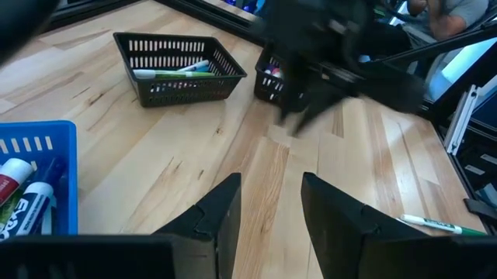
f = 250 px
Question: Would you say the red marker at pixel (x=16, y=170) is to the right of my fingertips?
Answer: no

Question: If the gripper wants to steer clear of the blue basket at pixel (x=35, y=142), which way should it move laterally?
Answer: right

